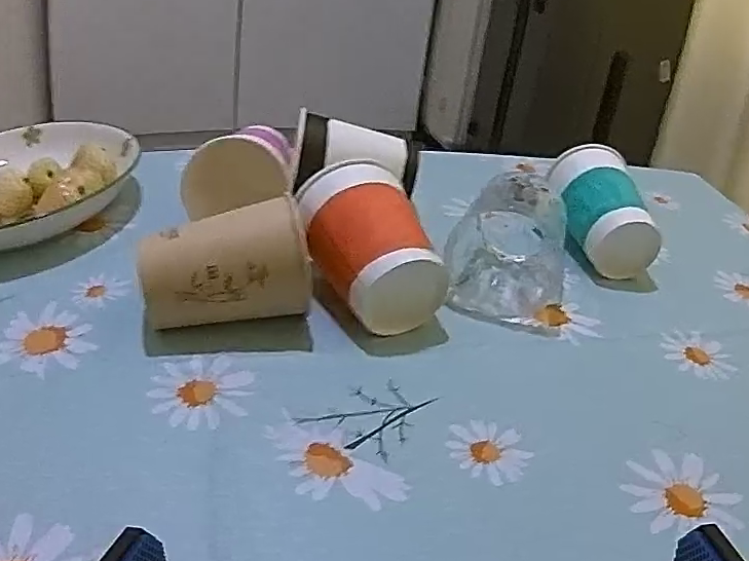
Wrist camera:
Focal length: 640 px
Give your best guess for how wide the tan paper cup at (229, 266) is. Answer in a sentence.
Answer: The physical width of the tan paper cup at (229, 266) comes out to 5.7 centimetres.
How far does the tan paper cup at (229, 266) lie from the point of view of this shot? Answer in a sentence.
Answer: Along the camera's viewing axis, the tan paper cup at (229, 266) is 31.3 centimetres out.
